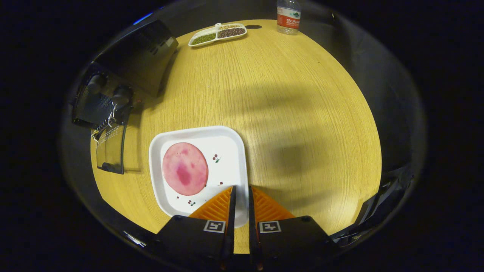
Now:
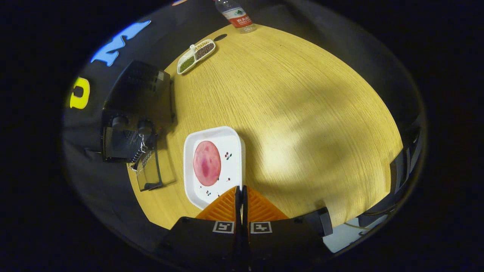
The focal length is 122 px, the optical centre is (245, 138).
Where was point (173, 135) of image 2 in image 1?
[152, 113]
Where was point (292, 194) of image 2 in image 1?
hidden
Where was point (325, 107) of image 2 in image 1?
[340, 143]
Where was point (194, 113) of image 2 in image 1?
[189, 95]
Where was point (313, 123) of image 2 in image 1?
[325, 156]
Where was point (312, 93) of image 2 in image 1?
[334, 125]
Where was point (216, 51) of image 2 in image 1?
[243, 38]
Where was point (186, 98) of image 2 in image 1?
[185, 75]
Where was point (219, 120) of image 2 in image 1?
[221, 117]
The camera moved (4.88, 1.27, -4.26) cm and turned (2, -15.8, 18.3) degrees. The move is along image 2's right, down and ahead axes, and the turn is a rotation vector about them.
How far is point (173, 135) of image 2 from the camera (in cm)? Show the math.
Match in image 1: (152, 113)
Lens distortion: too large to triangulate
Estimated depth ≈ 26.8 cm
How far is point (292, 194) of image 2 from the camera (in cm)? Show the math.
Match in image 1: hidden, so can't triangulate
Estimated depth ≈ 13.0 cm
